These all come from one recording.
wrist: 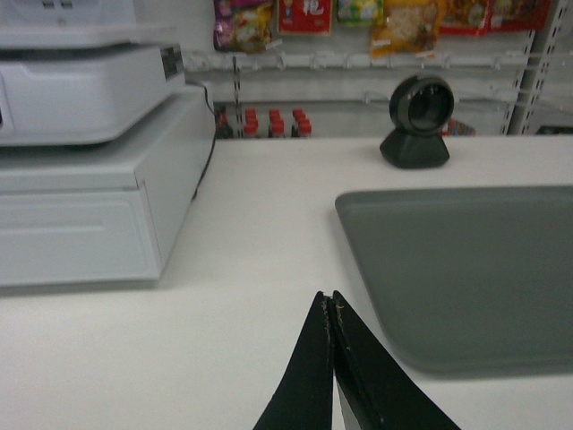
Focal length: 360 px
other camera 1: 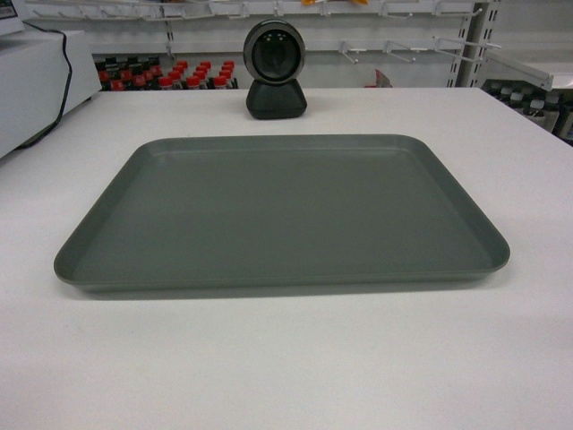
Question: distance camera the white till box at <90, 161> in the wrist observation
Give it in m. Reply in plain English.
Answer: The white till box at <90, 161> in the wrist observation has a depth from the camera of 0.272 m.

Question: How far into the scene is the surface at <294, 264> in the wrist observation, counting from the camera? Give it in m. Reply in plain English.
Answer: The camera sees the surface at <294, 264> in the wrist observation at a depth of 0.355 m.

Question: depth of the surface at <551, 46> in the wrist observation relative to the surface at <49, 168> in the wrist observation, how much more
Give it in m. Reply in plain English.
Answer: Depth-wise, the surface at <551, 46> in the wrist observation exceeds the surface at <49, 168> in the wrist observation by 0.884 m.

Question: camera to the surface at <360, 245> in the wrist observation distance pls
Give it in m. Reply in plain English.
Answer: The surface at <360, 245> in the wrist observation sits 0.378 m from the camera.

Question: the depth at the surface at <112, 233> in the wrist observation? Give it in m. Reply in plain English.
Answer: The camera's distance to the surface at <112, 233> in the wrist observation comes out to 0.284 m.

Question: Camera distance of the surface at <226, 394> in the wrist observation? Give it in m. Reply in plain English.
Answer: The picture puts the surface at <226, 394> in the wrist observation at a depth of 0.231 m.

